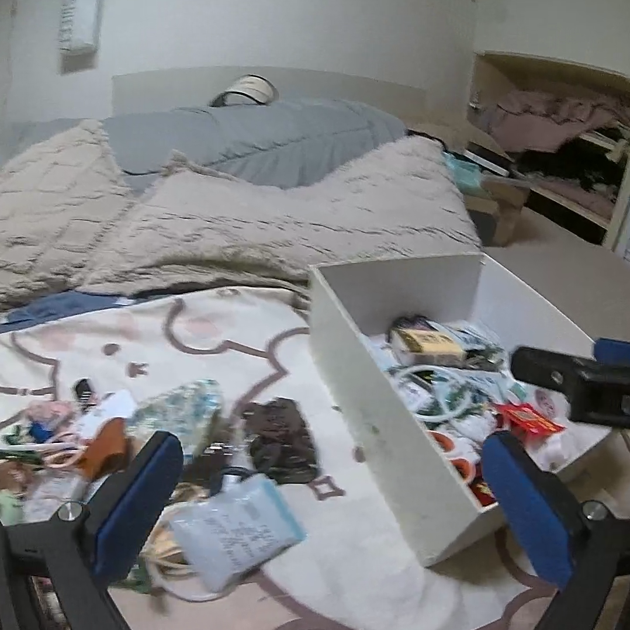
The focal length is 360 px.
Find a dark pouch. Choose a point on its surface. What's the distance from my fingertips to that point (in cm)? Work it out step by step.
Where the fingertips would meet: pixel (329, 428), depth ≈ 13.1 cm
Dark pouch: pixel (280, 440), depth ≈ 29.7 cm
Ahead = object depth - fingertip depth = 29.7 - 13.1 = 16.6 cm
Right of the fingertips ≈ -4.2 cm
Down from the fingertips ≈ 5.6 cm
Total distance = sqrt(ahead^2 + right^2 + down^2) = sqrt(16.6^2 + (-4.2)^2 + 5.6^2) = 18.0 cm
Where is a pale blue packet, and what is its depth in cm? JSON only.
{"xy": [239, 528], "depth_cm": 24.3}
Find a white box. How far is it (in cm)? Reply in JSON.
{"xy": [373, 399], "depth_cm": 29.0}
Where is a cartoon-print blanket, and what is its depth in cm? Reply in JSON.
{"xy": [332, 603], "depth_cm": 21.7}
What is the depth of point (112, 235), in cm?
56.0
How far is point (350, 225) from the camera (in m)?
0.550
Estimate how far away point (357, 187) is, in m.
0.646
